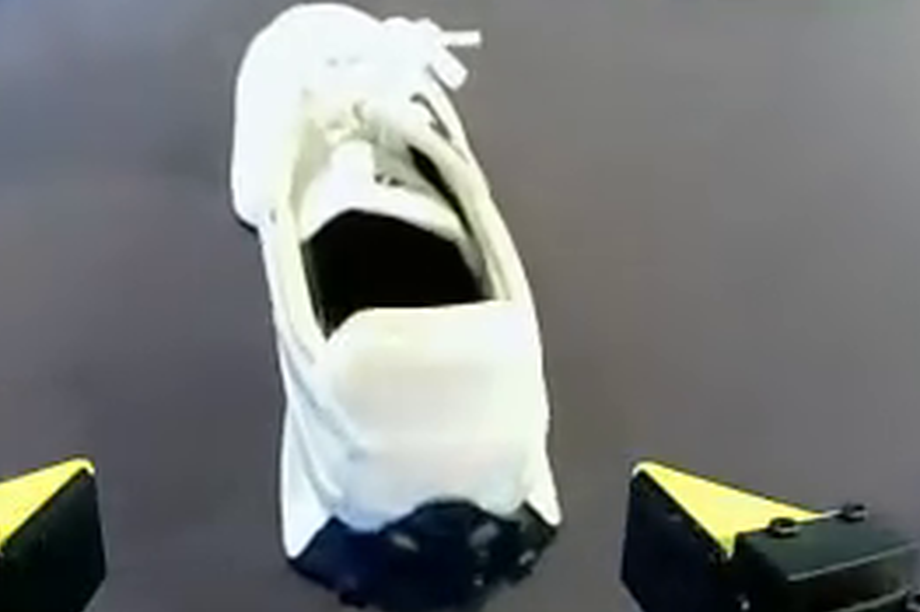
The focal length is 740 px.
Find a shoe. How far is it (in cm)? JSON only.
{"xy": [414, 466], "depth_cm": 16.1}
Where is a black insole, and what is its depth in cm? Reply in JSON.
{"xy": [369, 260], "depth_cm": 24.1}
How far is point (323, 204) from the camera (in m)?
0.226
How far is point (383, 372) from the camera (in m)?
0.153
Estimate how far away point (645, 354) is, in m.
0.280
